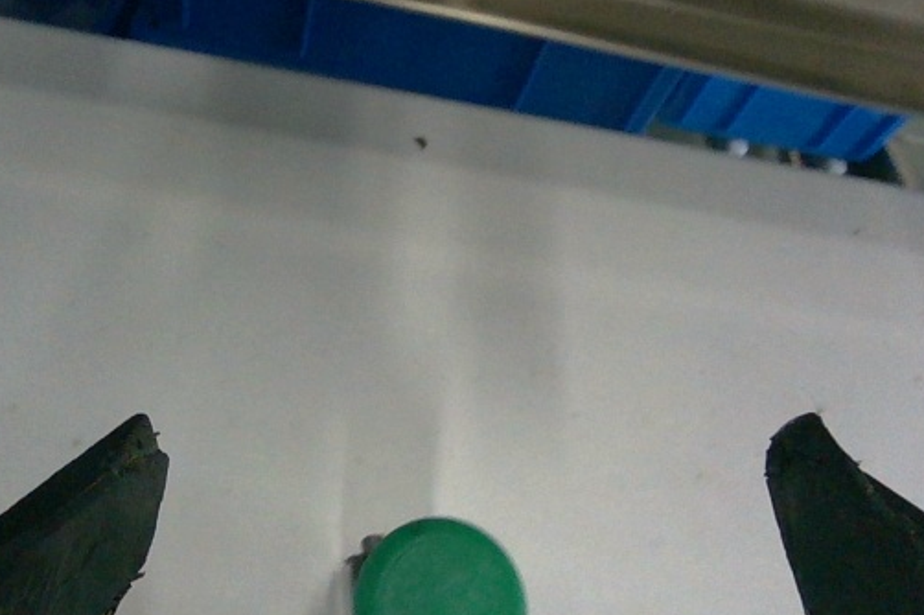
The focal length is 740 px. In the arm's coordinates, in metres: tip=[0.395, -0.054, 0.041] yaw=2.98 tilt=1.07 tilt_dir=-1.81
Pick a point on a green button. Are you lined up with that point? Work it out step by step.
Green button: at (438, 608)
Spot straight below the gripper: (397, 540)
Offset right in the image ~ 0.009 m
Offset up in the image ~ -0.013 m
Image right, in the arm's axes = (cos(yaw), sin(yaw)) = (cos(2.98), sin(2.98)) = (-0.987, 0.161)
Image up, in the arm's axes = (-sin(yaw), cos(yaw)) = (-0.161, -0.987)
Move = offset right * image right + offset up * image up = 0.009 * (-0.987, 0.161) + (-0.013) * (-0.161, -0.987) = (-0.007, 0.014) m
Goal = tip + move = (0.395, -0.054) + (-0.007, 0.014) = (0.388, -0.040) m
Length of the move = sqrt((-0.007)**2 + 0.014**2) = 0.016 m
Lined up (within 0.02 m)? 0.016 < 0.02, so yes
